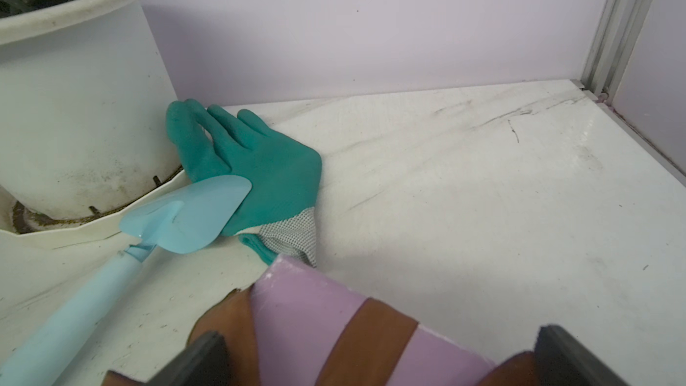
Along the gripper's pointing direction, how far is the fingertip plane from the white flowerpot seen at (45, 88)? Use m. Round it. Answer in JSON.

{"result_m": 0.13}

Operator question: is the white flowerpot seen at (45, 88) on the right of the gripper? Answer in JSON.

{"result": false}

